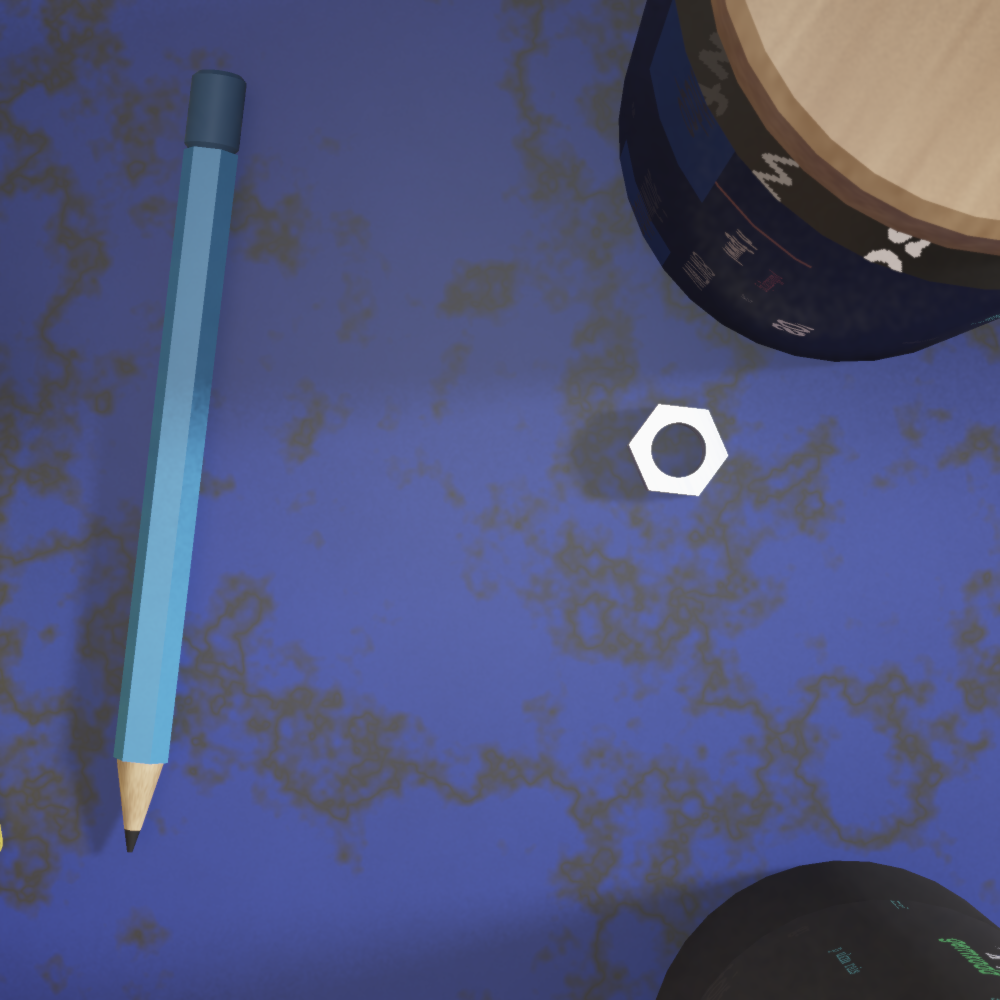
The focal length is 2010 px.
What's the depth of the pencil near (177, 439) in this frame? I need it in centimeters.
About 37.3 cm
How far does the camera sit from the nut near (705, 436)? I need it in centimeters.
About 37.4 cm
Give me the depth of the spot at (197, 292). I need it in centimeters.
About 37.3 cm
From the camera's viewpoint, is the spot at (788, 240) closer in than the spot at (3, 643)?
Yes
